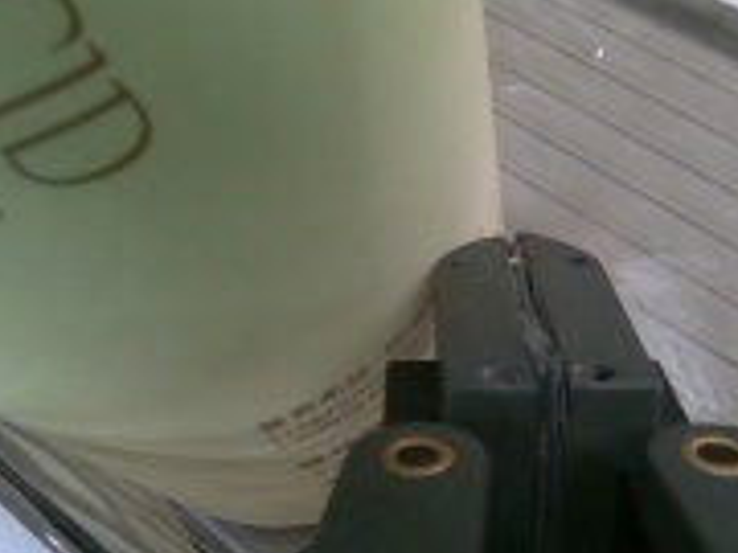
> please estimate depth for point <621, 231>
[inches]
6.7
> How far away does point <641, 407> sit from the point where this was shot, in inches?
3.1
> How far is point <682, 96> from where the picture was taken, in inches?
7.0
> How far is it from point <100, 501> over to point <731, 227>, in inches?
5.1
